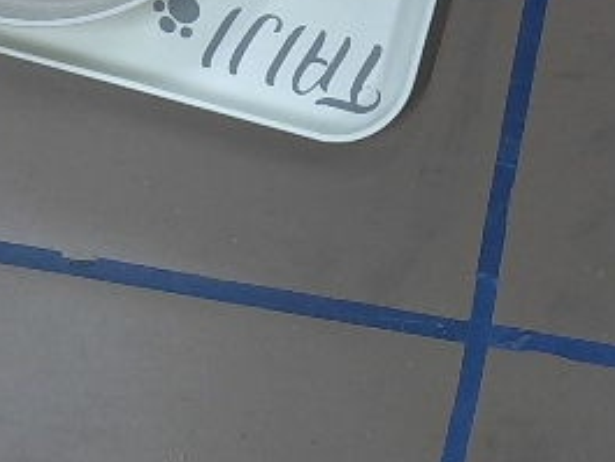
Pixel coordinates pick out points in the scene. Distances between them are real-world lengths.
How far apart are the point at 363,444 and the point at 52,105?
20.5 cm

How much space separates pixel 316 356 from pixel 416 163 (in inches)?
3.82

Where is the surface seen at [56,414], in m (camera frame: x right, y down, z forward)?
(-0.112, 0.082, 0.486)

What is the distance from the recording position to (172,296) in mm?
484

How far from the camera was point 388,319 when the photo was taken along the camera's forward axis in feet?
1.581

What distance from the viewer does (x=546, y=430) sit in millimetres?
480

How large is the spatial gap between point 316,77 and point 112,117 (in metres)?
0.092

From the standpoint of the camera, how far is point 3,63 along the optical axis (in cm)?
48.6

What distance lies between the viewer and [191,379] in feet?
1.593

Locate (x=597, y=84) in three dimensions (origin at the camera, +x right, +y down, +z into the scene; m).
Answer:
(0.128, -0.065, 0.473)

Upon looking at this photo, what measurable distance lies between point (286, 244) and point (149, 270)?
0.204ft

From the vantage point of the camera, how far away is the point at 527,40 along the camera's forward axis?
474mm

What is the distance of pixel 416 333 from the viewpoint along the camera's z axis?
48.2cm

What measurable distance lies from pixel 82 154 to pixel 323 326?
0.431 feet

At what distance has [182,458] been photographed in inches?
19.18

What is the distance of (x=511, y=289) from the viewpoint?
47.9 cm

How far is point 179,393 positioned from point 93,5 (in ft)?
0.576

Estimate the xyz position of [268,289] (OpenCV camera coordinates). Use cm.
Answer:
(-1.8, 2.6, 48.4)
